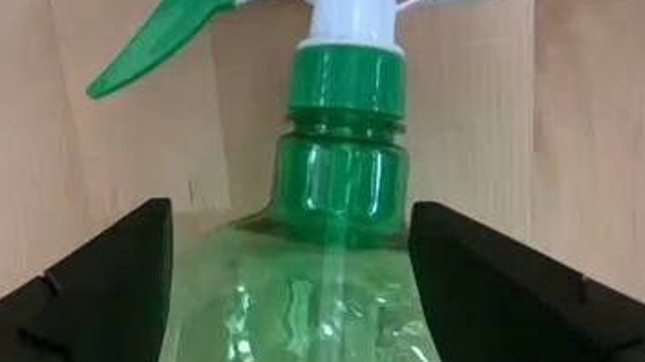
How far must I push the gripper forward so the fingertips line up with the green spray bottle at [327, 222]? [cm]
1.2 centimeters
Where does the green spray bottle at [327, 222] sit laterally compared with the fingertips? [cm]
right by 0.7 centimeters
